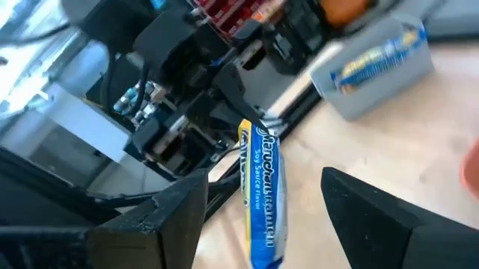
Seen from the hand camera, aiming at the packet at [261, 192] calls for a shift down.
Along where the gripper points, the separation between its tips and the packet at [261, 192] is 8 cm.
